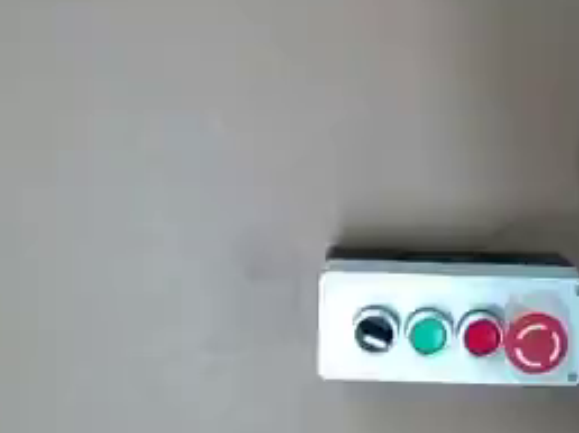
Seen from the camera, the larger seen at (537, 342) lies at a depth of 52.1 cm.
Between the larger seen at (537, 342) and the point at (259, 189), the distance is 21.4 cm.
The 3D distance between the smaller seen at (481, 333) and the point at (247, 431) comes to 20.2 cm.
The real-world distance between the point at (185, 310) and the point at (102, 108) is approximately 15.1 cm.
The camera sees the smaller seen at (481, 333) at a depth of 53.2 cm.
